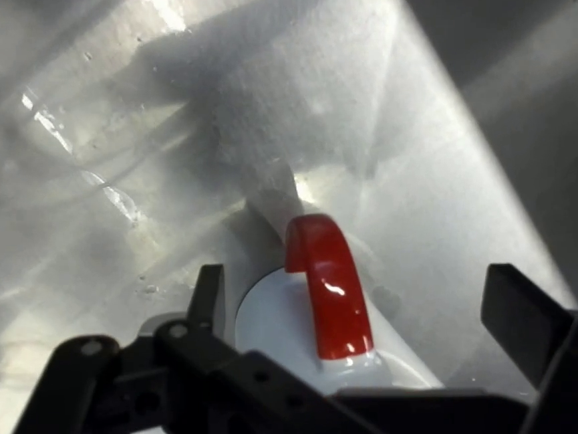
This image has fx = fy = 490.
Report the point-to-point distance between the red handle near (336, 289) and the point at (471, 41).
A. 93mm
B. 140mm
B

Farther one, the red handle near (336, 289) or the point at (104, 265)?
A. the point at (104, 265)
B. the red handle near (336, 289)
A

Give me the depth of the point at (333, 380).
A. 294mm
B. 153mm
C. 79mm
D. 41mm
B

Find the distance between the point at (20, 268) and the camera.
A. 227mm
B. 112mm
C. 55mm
A

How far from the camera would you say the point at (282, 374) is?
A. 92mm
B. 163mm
A

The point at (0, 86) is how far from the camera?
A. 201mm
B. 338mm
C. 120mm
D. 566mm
A

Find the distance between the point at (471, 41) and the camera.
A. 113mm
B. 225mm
B

